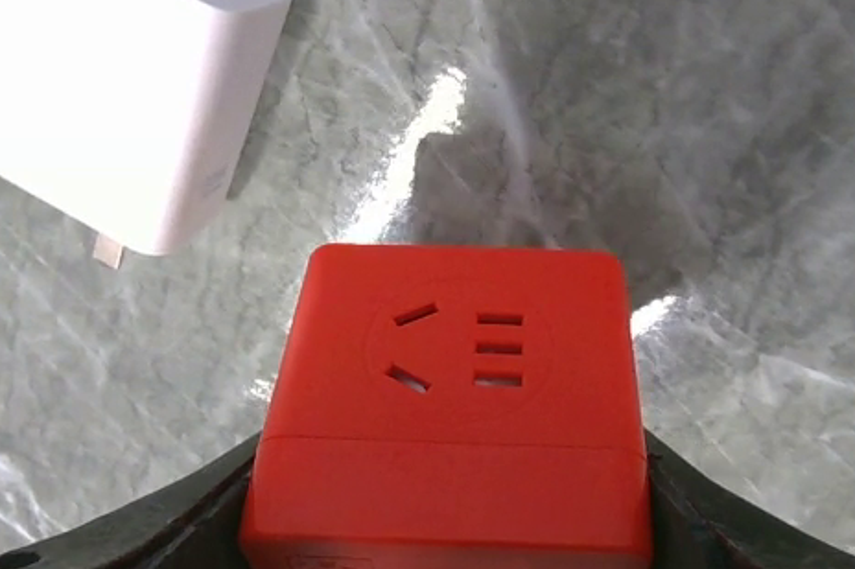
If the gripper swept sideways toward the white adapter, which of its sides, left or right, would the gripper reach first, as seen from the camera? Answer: right
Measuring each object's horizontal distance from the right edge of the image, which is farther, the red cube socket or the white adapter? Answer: the white adapter
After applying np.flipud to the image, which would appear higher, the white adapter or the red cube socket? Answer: the red cube socket
